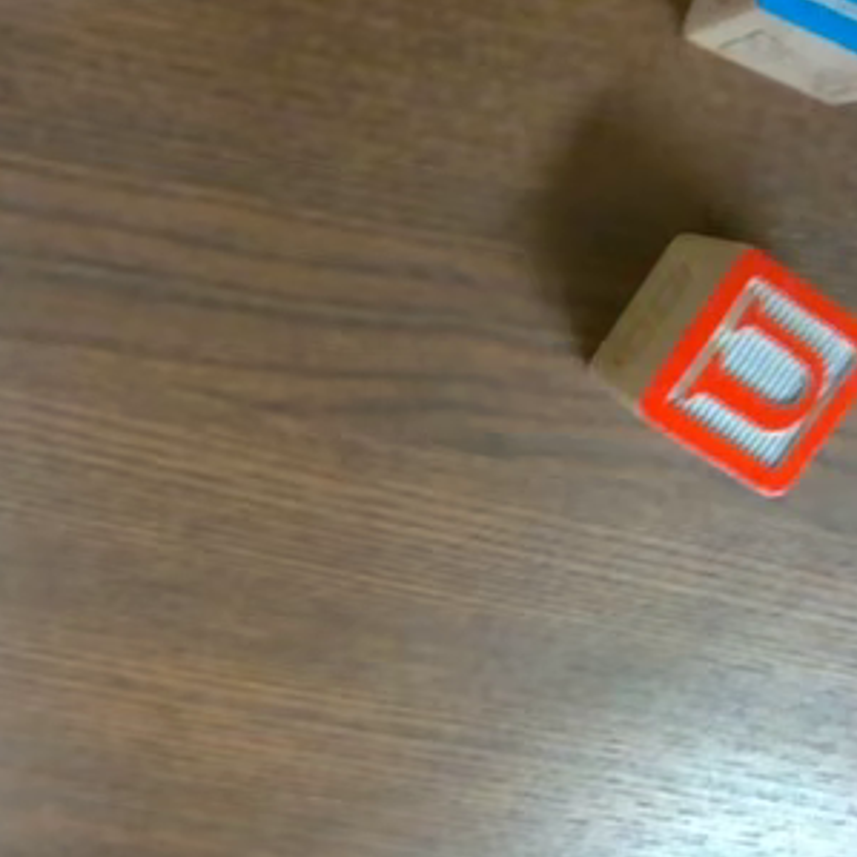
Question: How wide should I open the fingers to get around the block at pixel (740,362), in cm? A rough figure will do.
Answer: 4 cm

